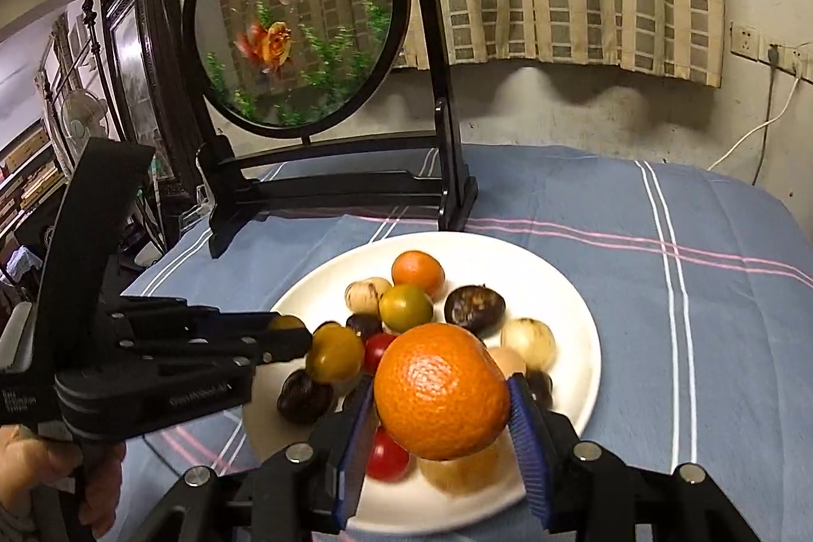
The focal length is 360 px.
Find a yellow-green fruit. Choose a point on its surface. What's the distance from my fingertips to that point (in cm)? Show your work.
Where the fingertips would meet: pixel (448, 391), depth ≈ 12.9 cm
Yellow-green fruit: pixel (335, 353), depth ≈ 21.7 cm
Ahead = object depth - fingertip depth = 21.7 - 12.9 = 8.8 cm
Right of the fingertips ≈ -7.0 cm
Down from the fingertips ≈ 0.2 cm
Total distance = sqrt(ahead^2 + right^2 + down^2) = sqrt(8.8^2 + (-7.0)^2 + 0.2^2) = 11.2 cm
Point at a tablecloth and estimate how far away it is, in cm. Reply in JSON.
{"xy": [716, 349], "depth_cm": 21.4}
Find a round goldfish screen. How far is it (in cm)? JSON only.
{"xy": [297, 19], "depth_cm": 26.8}
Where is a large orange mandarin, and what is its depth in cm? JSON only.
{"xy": [441, 408], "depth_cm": 9.5}
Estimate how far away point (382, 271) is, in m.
0.327
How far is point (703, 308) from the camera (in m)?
0.241
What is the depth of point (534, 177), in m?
0.429
